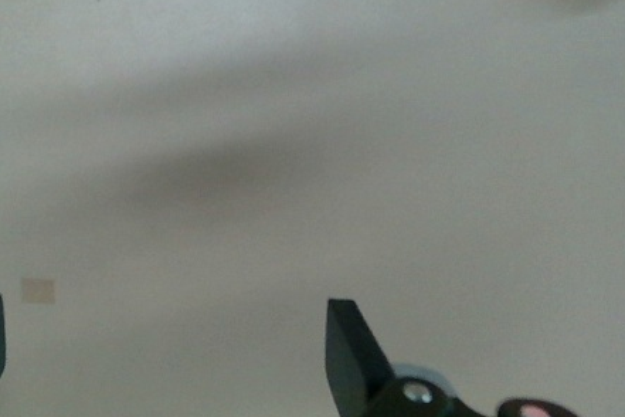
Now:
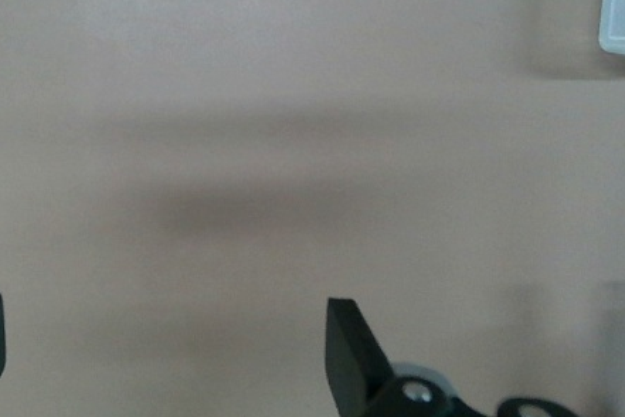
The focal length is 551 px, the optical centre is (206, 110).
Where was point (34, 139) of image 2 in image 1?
[284, 246]
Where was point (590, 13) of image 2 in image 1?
out of view
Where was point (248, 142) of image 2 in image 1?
[523, 209]
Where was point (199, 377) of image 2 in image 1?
out of view
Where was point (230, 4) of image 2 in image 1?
[487, 63]
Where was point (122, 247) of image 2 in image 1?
[394, 345]
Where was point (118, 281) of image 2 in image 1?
hidden
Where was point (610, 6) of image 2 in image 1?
out of view
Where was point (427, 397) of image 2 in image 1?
on the gripper
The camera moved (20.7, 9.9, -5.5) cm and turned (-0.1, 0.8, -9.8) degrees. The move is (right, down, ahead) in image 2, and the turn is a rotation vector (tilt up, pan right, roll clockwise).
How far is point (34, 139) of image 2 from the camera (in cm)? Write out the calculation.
Same point in image 1: (284, 246)
Lens distortion: small
Corrected for the turn = (284, 246) rotated by (0.1, -0.8, 9.8) degrees = (252, 255)
Disparity in x = 252 − 34 = 218 px
Pixels from centre = 252 − 206 = 46 px
Depth = (focal length × move right − pixels from centre × move ahead) / disparity = (551 × 20.7 − 46 × (-5.5)) / 218 = (11405.7 − (-253)) / 218 = 11658.7 / 218 = 53.5 cm
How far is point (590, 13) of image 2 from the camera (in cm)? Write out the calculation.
Same point in image 1: out of view, so can't triangulate
Depth by eye ≈ 50.2 cm
